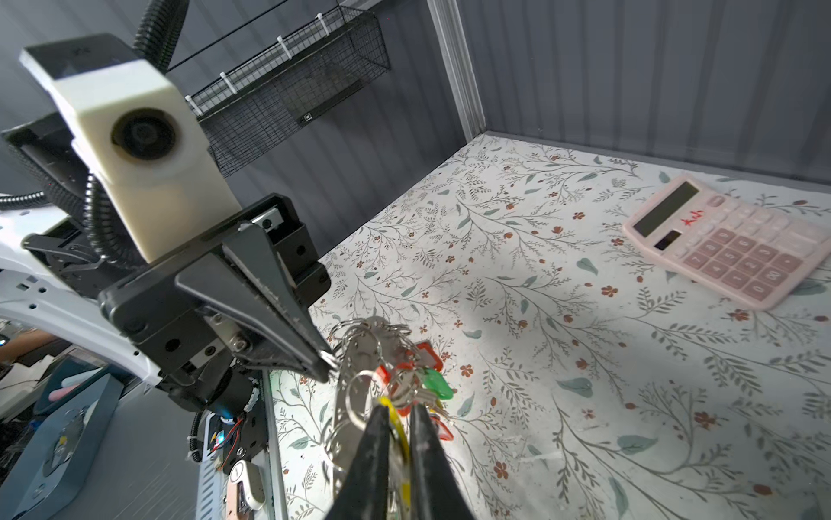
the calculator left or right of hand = right
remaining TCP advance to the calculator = 21.5 cm
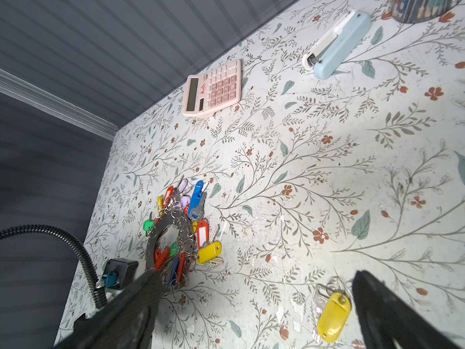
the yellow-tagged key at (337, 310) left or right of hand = right
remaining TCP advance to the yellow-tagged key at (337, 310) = 6.3 cm
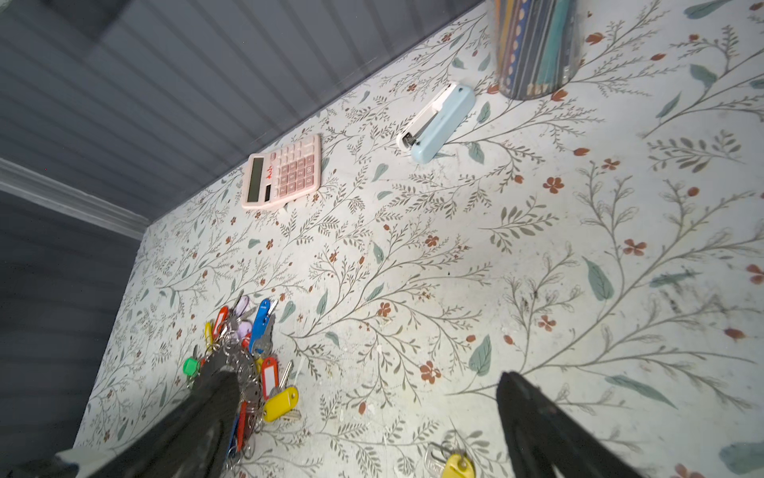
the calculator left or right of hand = left
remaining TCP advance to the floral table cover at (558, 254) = 14.0 cm
